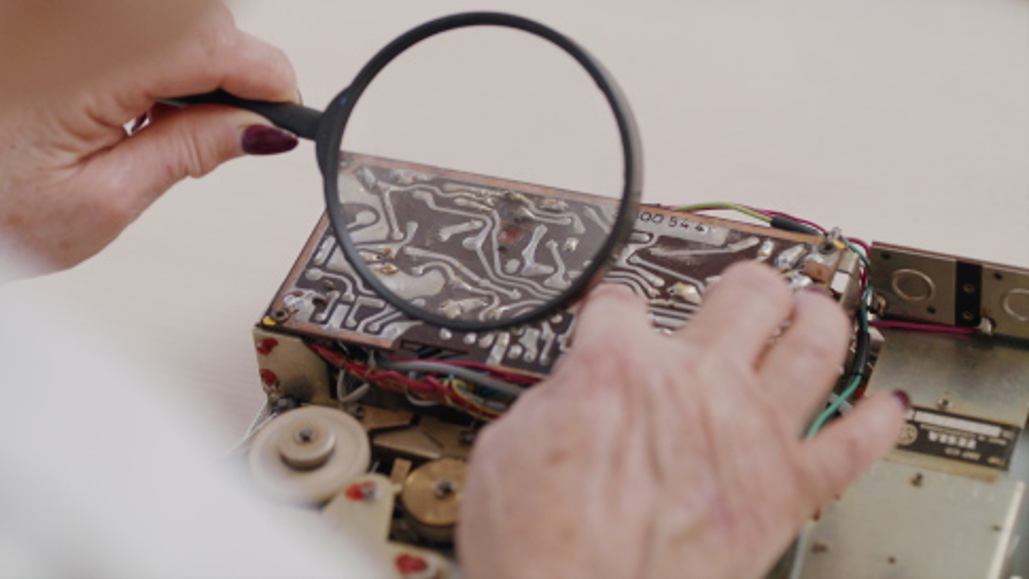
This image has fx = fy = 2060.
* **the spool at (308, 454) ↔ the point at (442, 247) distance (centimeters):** 8.7
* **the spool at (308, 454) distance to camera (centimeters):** 59.4
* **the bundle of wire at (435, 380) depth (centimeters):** 60.7
